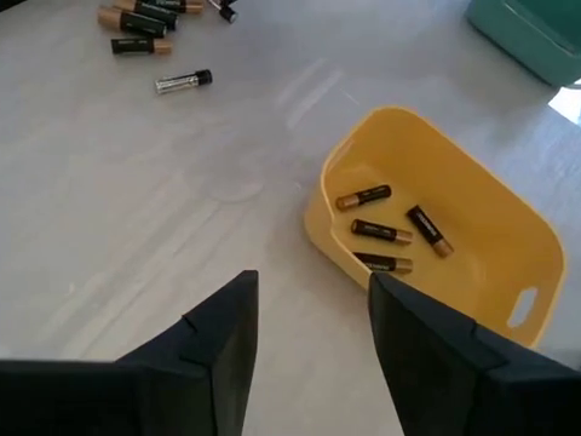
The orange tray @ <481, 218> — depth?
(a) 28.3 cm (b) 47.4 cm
a
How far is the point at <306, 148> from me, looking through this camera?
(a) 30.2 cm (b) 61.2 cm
a
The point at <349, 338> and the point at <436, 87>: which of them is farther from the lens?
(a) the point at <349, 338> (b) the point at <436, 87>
b
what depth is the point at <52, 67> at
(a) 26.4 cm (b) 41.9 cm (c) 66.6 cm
a
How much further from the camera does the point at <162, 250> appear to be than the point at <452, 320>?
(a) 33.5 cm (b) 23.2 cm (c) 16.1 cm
c
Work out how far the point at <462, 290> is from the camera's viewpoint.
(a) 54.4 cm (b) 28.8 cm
b
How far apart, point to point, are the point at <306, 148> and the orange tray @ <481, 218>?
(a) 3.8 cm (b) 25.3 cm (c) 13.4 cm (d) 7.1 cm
c
